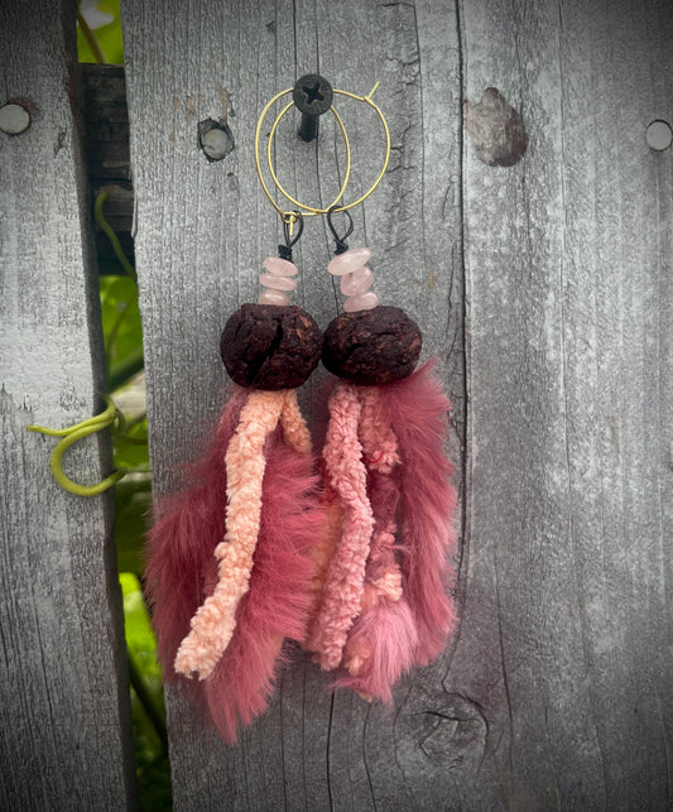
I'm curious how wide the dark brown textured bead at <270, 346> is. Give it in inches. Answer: 0.8 inches wide.
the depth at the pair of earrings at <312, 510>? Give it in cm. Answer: Somewhere near 13.6 centimeters.
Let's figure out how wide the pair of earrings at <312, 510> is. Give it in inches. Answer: Roughly 2.1 inches.
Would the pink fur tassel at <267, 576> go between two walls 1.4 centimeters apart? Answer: no
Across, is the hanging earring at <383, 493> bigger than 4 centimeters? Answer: no
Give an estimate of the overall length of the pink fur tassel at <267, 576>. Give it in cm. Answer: Probably 6.9 centimeters.
